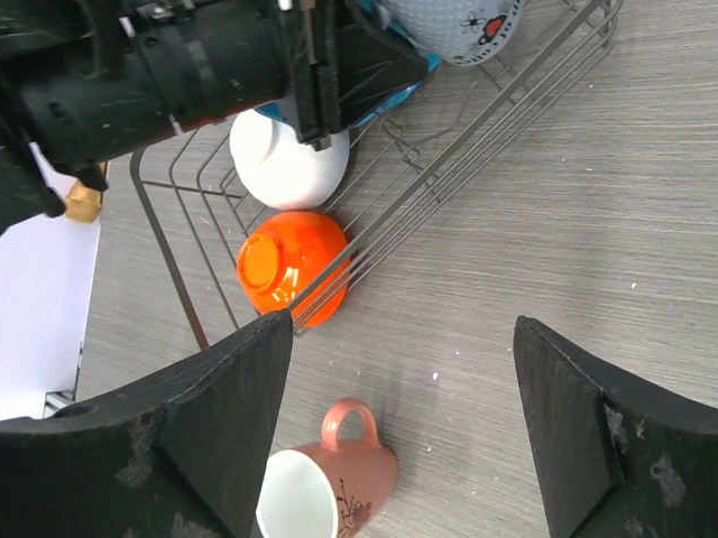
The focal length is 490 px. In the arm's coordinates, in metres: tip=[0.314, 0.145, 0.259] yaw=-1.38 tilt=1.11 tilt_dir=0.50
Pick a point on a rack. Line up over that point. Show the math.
Rack: pixel (417, 157)
Where the gripper would land: (578, 333)
Offset right in the picture ≈ -0.132 m
Offset up in the picture ≈ 0.157 m
Picture right, in the arm's axes = (cos(yaw), sin(yaw)) = (cos(-1.38), sin(-1.38)) = (0.190, -0.982)
Picture up, in the arm's axes = (-sin(yaw), cos(yaw)) = (0.982, 0.190)
Move = offset right × picture right + offset up × picture up = -0.132 × (0.190, -0.982) + 0.157 × (0.982, 0.190) = (0.129, 0.159) m
Goal = tip + move = (0.314, 0.145) + (0.129, 0.159) = (0.443, 0.304) m
Length of the move = √(0.129² + 0.159²) = 0.205 m
Lined up already (within 0.02 m)? 0.205 ≥ 0.02, so no
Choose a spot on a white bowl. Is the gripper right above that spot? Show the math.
White bowl: pixel (292, 174)
Where the gripper would land: (578, 333)
Offset right in the picture ≈ -0.219 m
Offset up in the picture ≈ 0.137 m
Picture right, in the arm's axes = (cos(yaw), sin(yaw)) = (cos(-1.38), sin(-1.38)) = (0.190, -0.982)
Picture up, in the arm's axes = (-sin(yaw), cos(yaw)) = (0.982, 0.190)
Move = offset right × picture right + offset up × picture up = -0.219 × (0.190, -0.982) + 0.137 × (0.982, 0.190) = (0.093, 0.241) m
Goal = tip + move = (0.314, 0.145) + (0.093, 0.241) = (0.407, 0.386) m
Length of the move = √(0.093² + 0.241²) = 0.258 m
Lined up (within 0.02 m)? 0.258 ≥ 0.02, so no
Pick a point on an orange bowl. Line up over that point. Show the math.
Orange bowl: pixel (295, 243)
Where the gripper would land: (578, 333)
Offset right in the picture ≈ -0.212 m
Offset up in the picture ≈ 0.075 m
Picture right, in the arm's axes = (cos(yaw), sin(yaw)) = (cos(-1.38), sin(-1.38)) = (0.190, -0.982)
Picture up, in the arm's axes = (-sin(yaw), cos(yaw)) = (0.982, 0.190)
Move = offset right × picture right + offset up × picture up = -0.212 × (0.190, -0.982) + 0.075 × (0.982, 0.190) = (0.033, 0.222) m
Goal = tip + move = (0.314, 0.145) + (0.033, 0.222) = (0.347, 0.367) m
Length of the move = √(0.033² + 0.222²) = 0.224 m
Lined up already (within 0.02 m)? 0.224 ≥ 0.02, so no
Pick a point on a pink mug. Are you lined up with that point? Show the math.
Pink mug: pixel (328, 487)
Where the gripper would land: (578, 333)
Offset right in the picture ≈ -0.151 m
Offset up in the picture ≈ -0.107 m
Picture right, in the arm's axes = (cos(yaw), sin(yaw)) = (cos(-1.38), sin(-1.38)) = (0.190, -0.982)
Picture up, in the arm's axes = (-sin(yaw), cos(yaw)) = (0.982, 0.190)
Move = offset right × picture right + offset up × picture up = -0.151 × (0.190, -0.982) + (-0.107) × (0.982, 0.190) = (-0.134, 0.128) m
Goal = tip + move = (0.314, 0.145) + (-0.134, 0.128) = (0.180, 0.273) m
Length of the move = √((-0.134)² + 0.128²) = 0.185 m
Lined up (within 0.02 m)? 0.185 ≥ 0.02, so no
